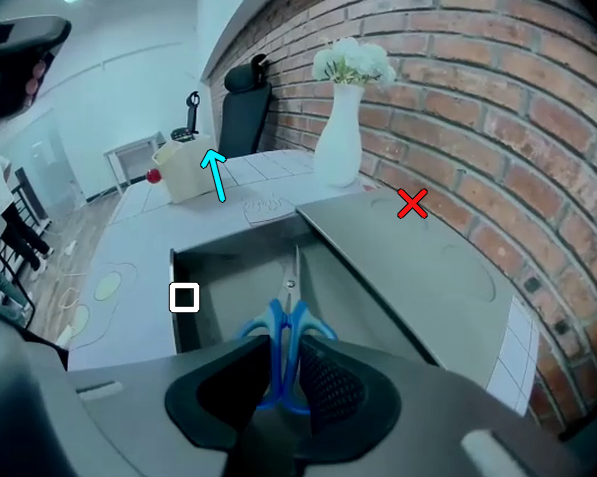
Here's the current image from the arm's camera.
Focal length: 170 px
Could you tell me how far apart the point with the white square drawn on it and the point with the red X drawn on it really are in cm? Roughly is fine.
32 cm
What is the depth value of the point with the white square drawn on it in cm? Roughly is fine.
14 cm
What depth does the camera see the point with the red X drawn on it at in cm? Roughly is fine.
24 cm
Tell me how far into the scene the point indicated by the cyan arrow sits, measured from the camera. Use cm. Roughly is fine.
28 cm
